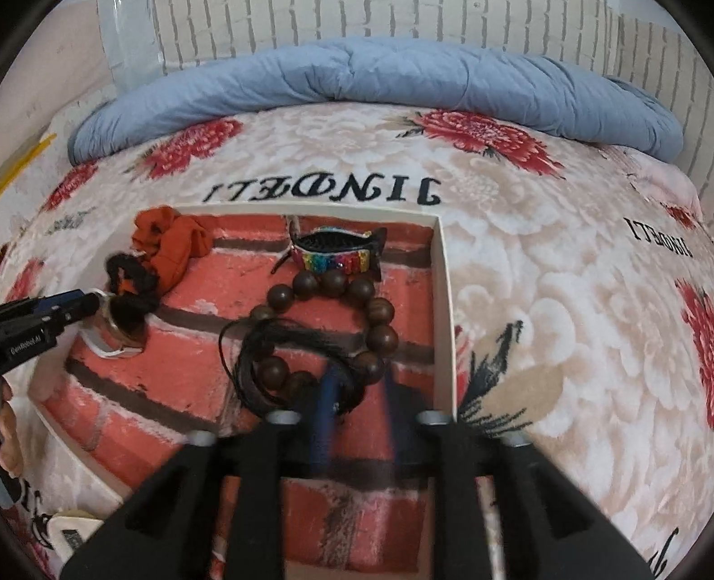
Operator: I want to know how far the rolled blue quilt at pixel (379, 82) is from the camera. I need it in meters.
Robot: 0.442 meters
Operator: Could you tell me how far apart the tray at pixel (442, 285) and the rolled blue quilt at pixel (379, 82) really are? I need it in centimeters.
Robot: 49.4 centimeters
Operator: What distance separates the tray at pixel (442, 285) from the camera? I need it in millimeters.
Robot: 171 millimeters
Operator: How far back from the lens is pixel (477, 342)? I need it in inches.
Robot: 6.8 inches
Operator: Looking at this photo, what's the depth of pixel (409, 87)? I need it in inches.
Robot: 17.4 inches
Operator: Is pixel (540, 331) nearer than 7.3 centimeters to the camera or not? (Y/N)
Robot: N
